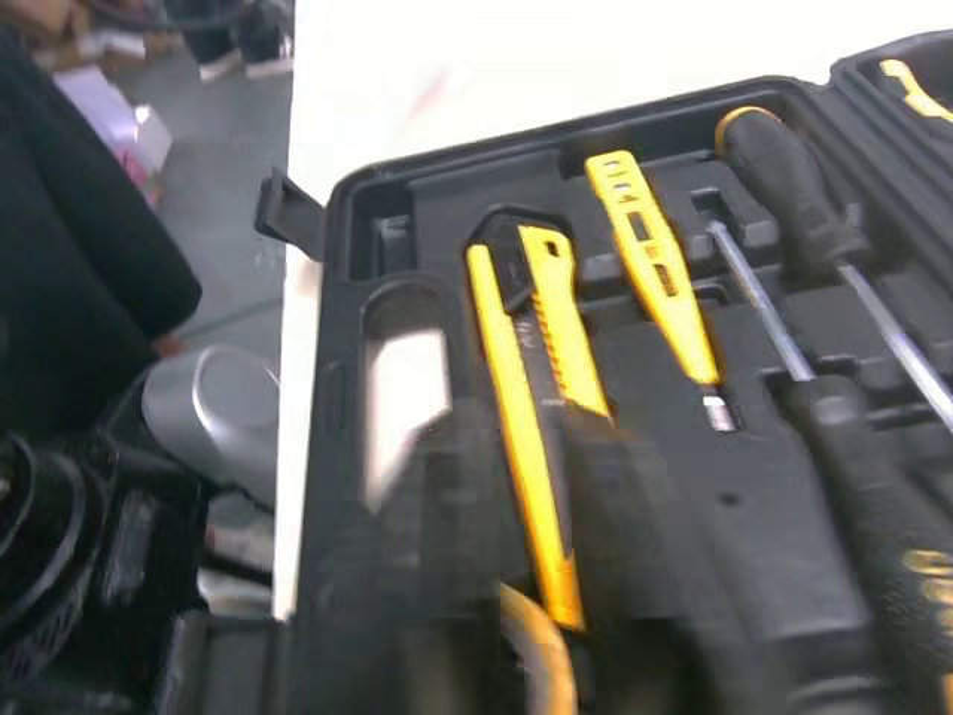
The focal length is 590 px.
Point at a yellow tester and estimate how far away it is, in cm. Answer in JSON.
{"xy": [646, 245], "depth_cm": 19.5}
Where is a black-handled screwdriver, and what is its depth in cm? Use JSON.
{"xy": [763, 149], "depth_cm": 20.4}
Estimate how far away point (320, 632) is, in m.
0.071
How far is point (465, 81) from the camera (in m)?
0.331
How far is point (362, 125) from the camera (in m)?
0.321
